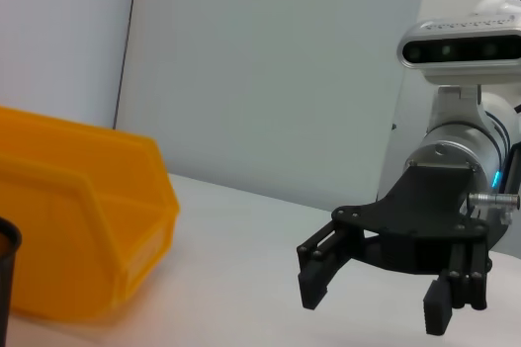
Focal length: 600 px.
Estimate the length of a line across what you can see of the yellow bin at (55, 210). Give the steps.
Physical span: about 17.2 cm
Edges: (24, 315), (65, 120)
Span in the image = sqrt((65 - 24)^2 + (315 - 120)^2) = 199 px
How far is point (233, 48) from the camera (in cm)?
83.1
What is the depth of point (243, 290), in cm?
54.7
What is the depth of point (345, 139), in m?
0.82
